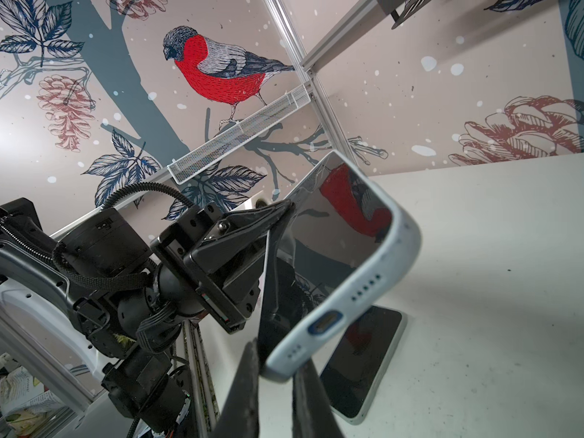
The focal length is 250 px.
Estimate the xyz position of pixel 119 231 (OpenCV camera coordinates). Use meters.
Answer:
(-0.166, 0.012, 0.226)

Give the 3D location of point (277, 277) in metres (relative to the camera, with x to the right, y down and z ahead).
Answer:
(-0.008, 0.027, 0.123)

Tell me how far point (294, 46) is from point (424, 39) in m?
0.401

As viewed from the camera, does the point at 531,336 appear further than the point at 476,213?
No

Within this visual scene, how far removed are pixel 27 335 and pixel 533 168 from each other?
1.126 meters

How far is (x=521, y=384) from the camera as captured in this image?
0.248 metres

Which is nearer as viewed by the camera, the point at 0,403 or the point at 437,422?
the point at 437,422

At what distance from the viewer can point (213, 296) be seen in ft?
0.636

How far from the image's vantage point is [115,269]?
216mm

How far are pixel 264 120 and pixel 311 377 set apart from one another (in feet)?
2.428

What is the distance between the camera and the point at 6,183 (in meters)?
0.521

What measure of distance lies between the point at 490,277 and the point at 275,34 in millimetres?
826

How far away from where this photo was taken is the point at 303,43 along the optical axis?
2.587 feet

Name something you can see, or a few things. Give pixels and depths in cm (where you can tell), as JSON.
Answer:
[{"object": "pale blue-grey phone case", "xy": [363, 292], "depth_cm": 7.2}, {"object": "dark-screened phone", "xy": [353, 228]}]

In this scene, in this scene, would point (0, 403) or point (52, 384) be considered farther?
point (0, 403)

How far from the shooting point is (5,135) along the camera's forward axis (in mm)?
515

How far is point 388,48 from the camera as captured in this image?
0.619 metres

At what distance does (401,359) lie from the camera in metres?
0.321
